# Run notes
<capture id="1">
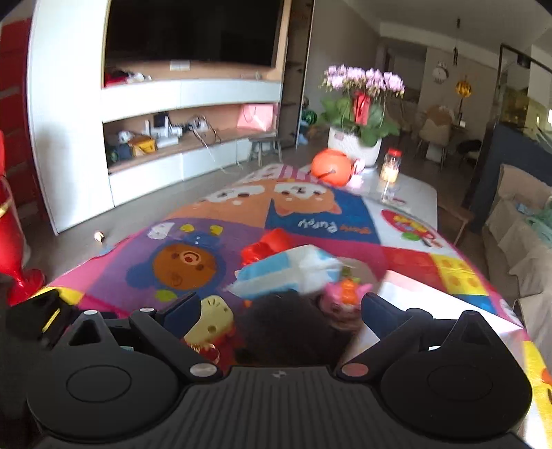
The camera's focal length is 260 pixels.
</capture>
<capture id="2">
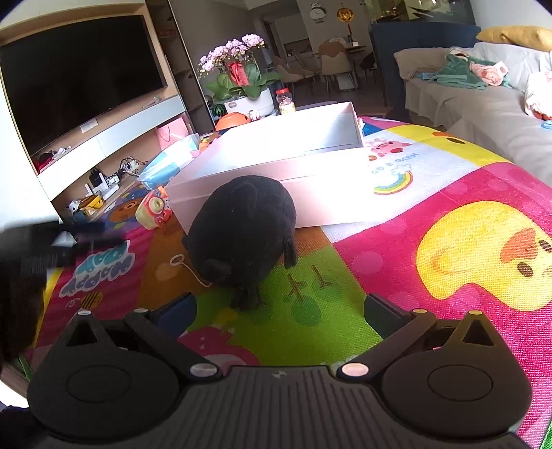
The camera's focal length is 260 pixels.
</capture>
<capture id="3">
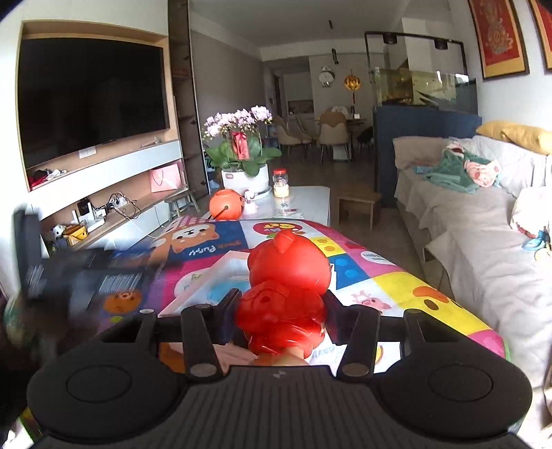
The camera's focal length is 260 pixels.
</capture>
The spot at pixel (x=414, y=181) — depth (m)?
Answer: 1.382
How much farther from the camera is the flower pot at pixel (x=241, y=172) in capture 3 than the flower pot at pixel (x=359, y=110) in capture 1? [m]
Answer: 0.271
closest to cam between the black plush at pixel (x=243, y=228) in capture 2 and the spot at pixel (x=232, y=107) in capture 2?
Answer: black plush at pixel (x=243, y=228) in capture 2
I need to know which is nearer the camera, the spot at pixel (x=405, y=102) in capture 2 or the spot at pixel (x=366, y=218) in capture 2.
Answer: spot at pixel (x=366, y=218) in capture 2
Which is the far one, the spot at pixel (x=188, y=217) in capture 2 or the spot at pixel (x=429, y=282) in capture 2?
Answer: spot at pixel (x=188, y=217) in capture 2
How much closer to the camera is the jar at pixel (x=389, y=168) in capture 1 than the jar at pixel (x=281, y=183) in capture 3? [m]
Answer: 0.273
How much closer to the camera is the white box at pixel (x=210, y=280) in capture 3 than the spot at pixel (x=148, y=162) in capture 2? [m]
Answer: 1.850
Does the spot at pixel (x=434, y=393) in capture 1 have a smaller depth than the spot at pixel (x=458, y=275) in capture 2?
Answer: yes
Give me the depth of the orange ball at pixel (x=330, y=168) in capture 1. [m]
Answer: 0.852
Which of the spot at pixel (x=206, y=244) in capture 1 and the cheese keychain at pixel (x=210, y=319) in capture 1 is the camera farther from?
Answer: spot at pixel (x=206, y=244) in capture 1
